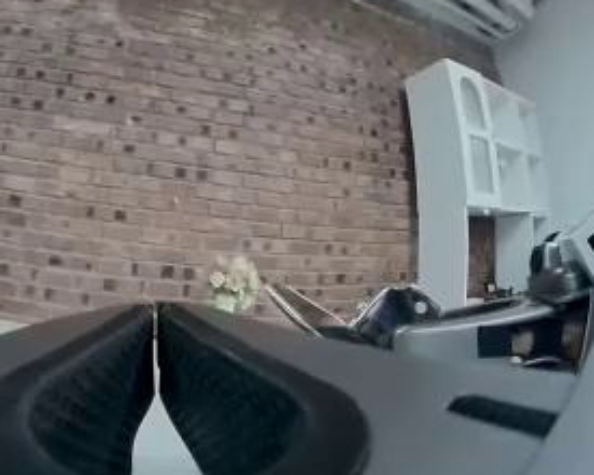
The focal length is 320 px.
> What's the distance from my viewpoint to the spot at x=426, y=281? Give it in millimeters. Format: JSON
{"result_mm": 1690}
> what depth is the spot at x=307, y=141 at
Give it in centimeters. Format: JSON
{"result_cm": 145.1}
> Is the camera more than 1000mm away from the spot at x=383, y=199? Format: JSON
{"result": true}
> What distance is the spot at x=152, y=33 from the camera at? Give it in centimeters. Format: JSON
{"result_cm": 106.0}
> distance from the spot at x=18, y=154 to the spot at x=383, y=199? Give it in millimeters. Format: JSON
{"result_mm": 1607}
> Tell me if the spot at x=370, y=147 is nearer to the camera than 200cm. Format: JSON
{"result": true}
